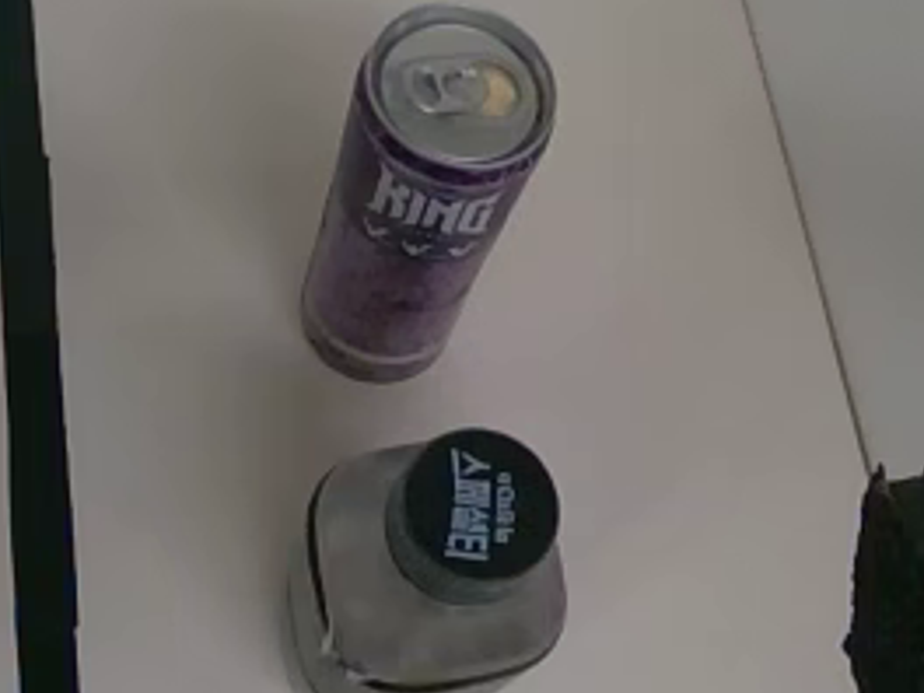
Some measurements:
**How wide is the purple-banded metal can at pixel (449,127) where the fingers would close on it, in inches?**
2.1

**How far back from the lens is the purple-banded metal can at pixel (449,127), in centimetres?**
37.8

